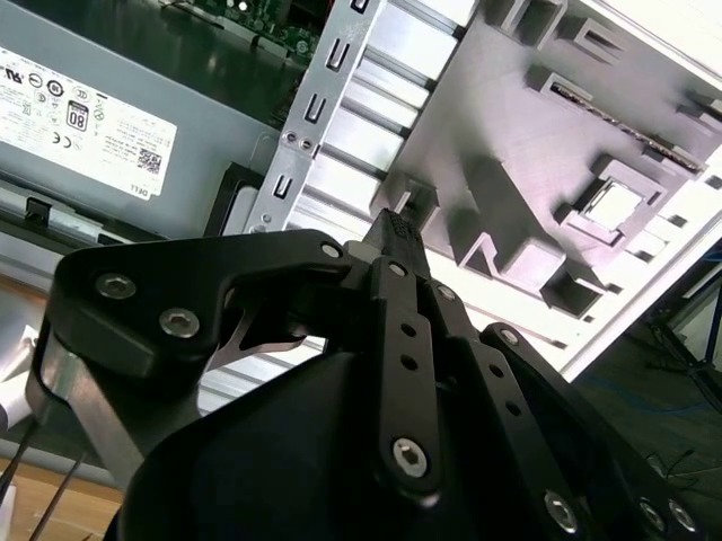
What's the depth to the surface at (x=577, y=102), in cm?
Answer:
About 30.8 centimetres from the camera.
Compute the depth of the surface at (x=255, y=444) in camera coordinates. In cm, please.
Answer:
The depth is 6.4 centimetres.
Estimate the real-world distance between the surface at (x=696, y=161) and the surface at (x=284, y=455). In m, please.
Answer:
It's about 0.382 metres.
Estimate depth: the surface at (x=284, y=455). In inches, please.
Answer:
That's 2.5 inches.
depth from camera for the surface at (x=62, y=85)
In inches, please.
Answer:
Its depth is about 7.5 inches.
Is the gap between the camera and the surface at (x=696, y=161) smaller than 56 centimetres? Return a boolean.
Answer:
True
